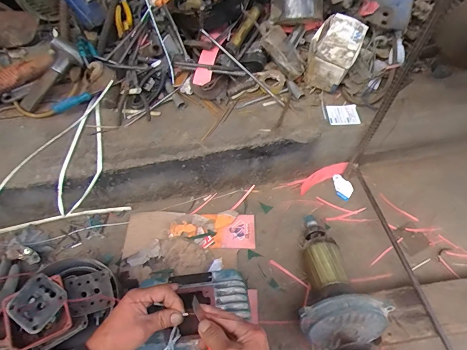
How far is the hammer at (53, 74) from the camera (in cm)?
84.0
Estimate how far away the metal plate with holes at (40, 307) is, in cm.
60.7
